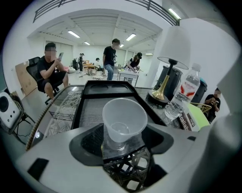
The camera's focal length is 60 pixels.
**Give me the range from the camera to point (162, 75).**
1.534 metres

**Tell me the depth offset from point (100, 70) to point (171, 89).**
-1.663 metres

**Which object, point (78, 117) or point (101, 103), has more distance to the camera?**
point (101, 103)

